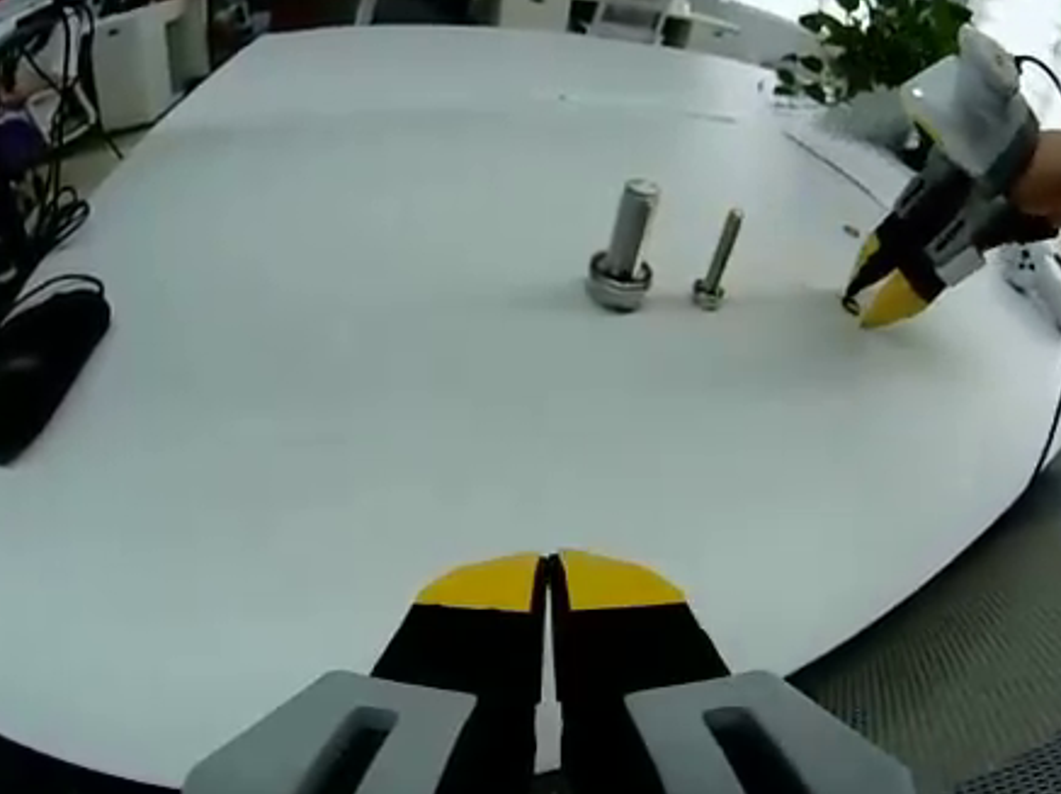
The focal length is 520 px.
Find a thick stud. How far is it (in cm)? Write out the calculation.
Position in the image: (627, 244)
Edge pixels: (605, 308), (657, 190)
Apparent span = √((657 - 605)² + (308 - 190)²) = 129 px
Physical span ≈ 6.8 cm
Distance from the camera = focal length · physical span / apparent span = 520 · 6.8 / 129 = 27.4 cm
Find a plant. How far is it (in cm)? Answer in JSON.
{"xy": [872, 32], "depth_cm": 71.5}
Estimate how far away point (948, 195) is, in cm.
25.1
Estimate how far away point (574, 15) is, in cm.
305.6
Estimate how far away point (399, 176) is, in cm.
37.2
